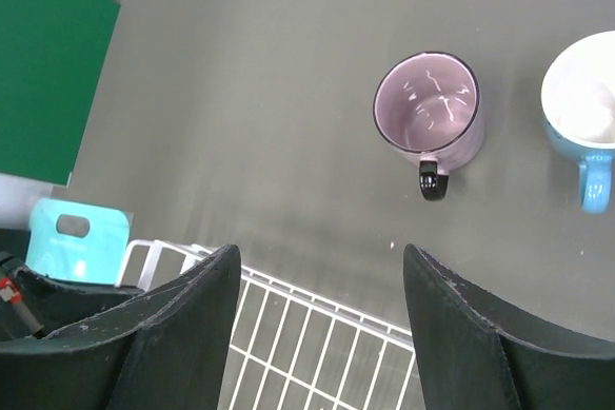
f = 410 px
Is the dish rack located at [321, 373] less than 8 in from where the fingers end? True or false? False
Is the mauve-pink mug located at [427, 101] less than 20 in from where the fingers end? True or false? True
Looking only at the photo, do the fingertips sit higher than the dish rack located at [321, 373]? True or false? True
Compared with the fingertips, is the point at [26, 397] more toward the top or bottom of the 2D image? Bottom
